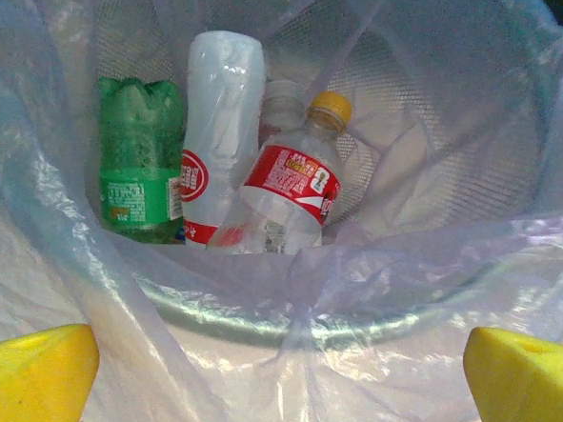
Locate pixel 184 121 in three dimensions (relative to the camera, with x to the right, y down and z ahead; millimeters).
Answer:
(-74, -68, 280)

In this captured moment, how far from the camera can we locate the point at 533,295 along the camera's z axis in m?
0.108

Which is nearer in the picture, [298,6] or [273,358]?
[273,358]

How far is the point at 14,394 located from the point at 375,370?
0.084 meters

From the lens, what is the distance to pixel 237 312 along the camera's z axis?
102mm

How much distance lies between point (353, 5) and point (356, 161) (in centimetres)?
11.8

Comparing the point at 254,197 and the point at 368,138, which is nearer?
the point at 254,197

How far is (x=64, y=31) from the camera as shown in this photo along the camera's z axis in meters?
0.189

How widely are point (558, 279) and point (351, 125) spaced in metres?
0.226

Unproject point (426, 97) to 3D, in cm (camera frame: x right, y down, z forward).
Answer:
(9.6, -7.5, 24.7)

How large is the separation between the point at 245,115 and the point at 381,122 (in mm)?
106

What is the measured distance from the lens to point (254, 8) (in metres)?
0.279

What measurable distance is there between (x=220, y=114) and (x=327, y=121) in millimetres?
76

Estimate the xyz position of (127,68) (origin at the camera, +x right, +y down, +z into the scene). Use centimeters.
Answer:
(-11.3, -10.5, 26.7)

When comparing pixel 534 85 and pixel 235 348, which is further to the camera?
pixel 534 85

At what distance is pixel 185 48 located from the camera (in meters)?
0.301

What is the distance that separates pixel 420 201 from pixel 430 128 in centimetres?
5.1

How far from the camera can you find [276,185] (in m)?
0.230

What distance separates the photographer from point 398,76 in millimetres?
263

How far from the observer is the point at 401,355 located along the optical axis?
0.344 feet

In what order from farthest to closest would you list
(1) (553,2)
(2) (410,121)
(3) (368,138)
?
1. (1) (553,2)
2. (3) (368,138)
3. (2) (410,121)

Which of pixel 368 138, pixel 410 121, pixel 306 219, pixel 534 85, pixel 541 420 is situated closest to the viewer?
pixel 541 420

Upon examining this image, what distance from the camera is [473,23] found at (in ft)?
0.644
